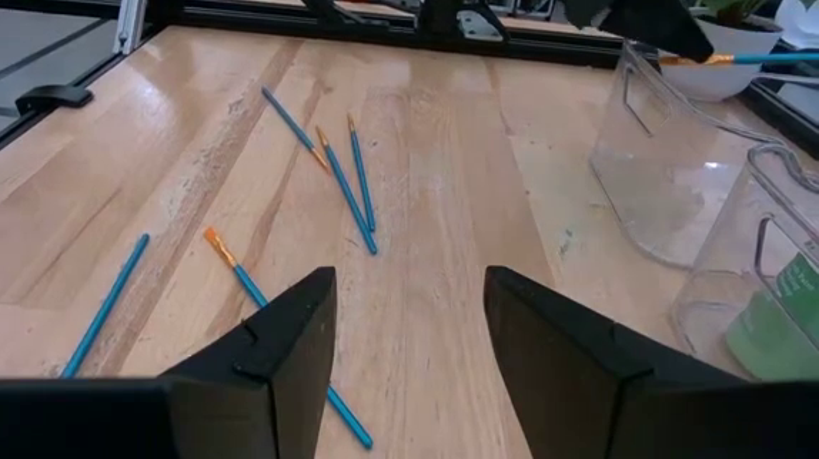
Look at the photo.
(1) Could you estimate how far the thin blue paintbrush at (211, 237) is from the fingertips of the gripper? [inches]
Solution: It's 8.8 inches.
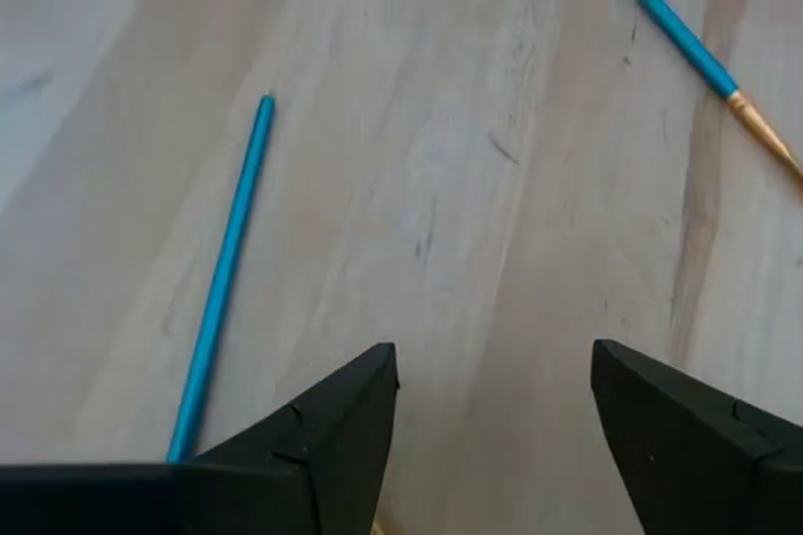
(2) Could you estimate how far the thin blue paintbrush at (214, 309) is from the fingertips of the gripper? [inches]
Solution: It's 3.0 inches.
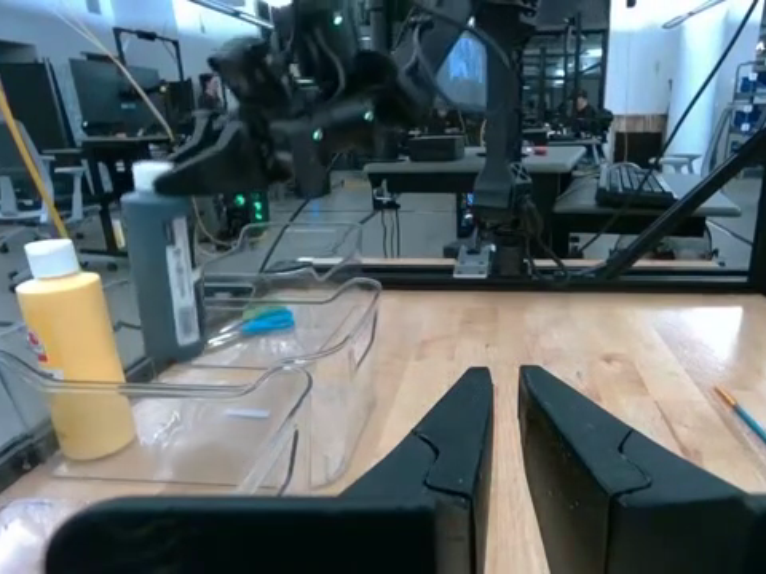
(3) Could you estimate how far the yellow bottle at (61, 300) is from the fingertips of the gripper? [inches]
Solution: It's 14.6 inches.
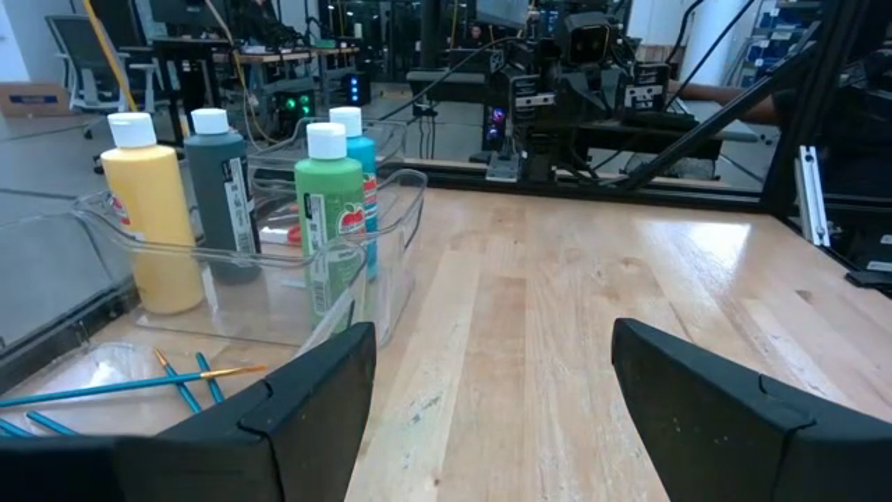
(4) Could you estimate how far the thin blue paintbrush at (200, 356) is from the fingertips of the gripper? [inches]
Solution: It's 12.3 inches.
